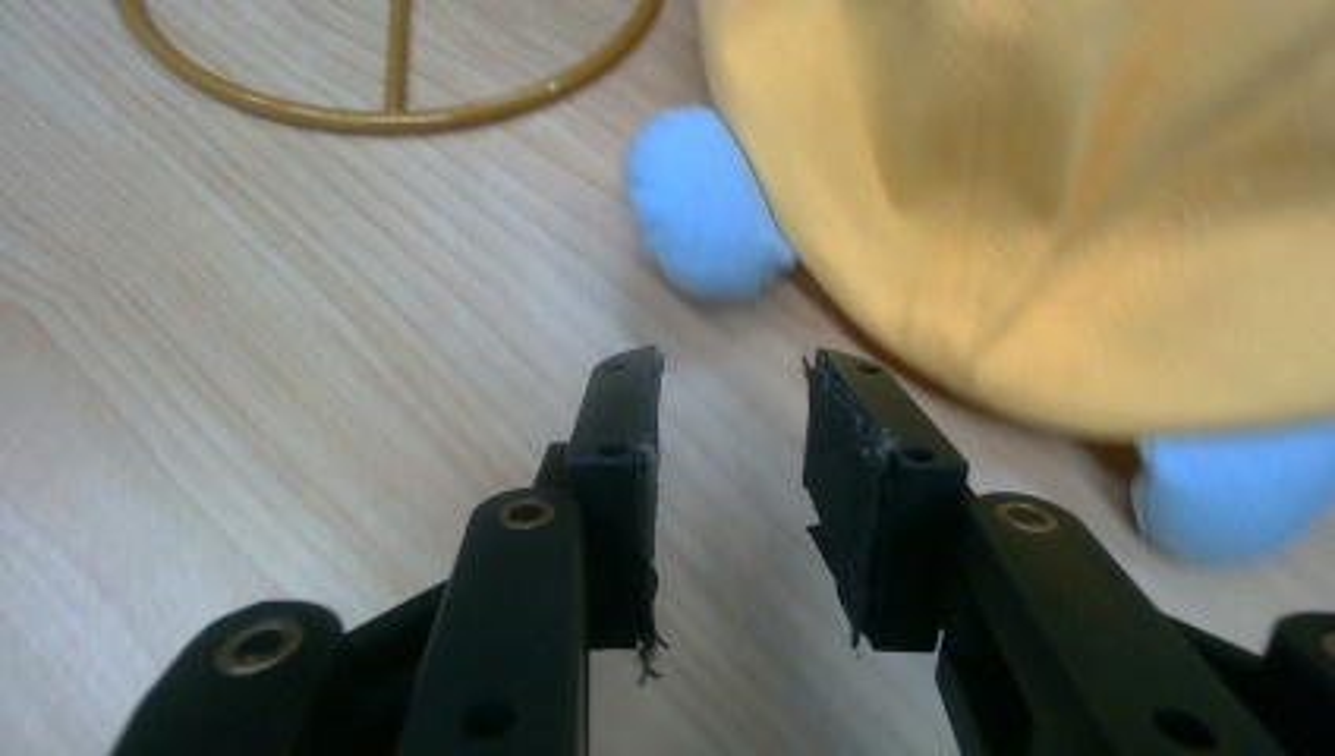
* **the blue ear seen at x=710, y=234 max extent:** 0.042 meters
* **the blue ear seen at x=710, y=234 est. width:** 0.027 meters
* **distance the blue ear seen at x=710, y=234 to the yellow cloth seen at x=1043, y=165:** 0.066 meters
* **the blue ear seen at x=710, y=234 depth from viewpoint:** 0.141 meters
